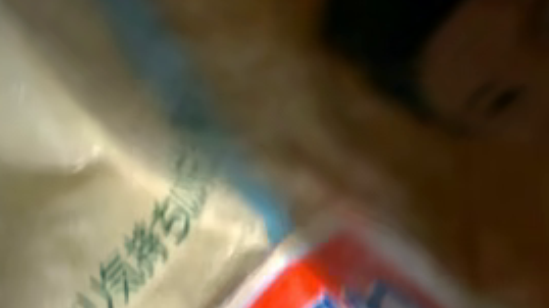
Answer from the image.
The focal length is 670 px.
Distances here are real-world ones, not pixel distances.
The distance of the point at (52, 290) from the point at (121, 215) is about 2 centimeters.
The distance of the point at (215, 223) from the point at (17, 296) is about 4 centimeters.
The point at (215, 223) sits 11 centimeters from the camera.
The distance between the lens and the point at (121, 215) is 11 centimeters.
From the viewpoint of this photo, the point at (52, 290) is 11 centimeters away.
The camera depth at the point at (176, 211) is 11 centimeters.
